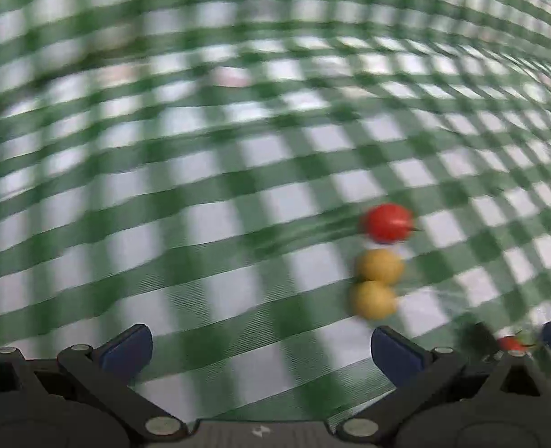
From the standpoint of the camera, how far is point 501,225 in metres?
0.265

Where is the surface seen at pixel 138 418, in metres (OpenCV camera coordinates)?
(-0.029, 0.040, 0.058)

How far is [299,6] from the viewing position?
0.367 m

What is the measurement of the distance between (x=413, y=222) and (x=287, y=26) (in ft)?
0.975

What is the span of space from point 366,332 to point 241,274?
9.3 centimetres

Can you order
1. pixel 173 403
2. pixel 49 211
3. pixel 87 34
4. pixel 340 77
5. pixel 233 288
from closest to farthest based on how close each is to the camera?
1. pixel 173 403
2. pixel 233 288
3. pixel 49 211
4. pixel 87 34
5. pixel 340 77

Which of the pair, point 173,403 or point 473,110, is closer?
point 173,403

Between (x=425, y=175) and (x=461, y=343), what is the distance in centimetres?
15.5

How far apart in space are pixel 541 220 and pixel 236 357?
329 millimetres

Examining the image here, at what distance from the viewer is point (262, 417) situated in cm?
17.6

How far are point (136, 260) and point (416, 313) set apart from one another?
202 mm

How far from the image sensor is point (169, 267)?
0.731 feet

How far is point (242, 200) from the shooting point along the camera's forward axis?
0.257 m

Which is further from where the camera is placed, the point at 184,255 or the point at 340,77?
the point at 340,77

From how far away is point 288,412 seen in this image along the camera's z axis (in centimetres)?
17.8

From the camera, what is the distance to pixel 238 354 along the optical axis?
0.196 meters

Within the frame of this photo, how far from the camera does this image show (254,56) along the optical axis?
1.196ft

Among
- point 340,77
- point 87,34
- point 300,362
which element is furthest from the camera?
point 340,77

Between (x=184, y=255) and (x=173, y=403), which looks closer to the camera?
(x=173, y=403)

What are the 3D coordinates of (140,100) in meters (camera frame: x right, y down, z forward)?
(-0.140, -0.132, 0.317)

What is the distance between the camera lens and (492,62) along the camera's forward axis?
427 millimetres

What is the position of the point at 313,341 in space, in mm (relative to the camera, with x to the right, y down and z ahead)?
(25, 74, 204)

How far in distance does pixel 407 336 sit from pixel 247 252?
127mm
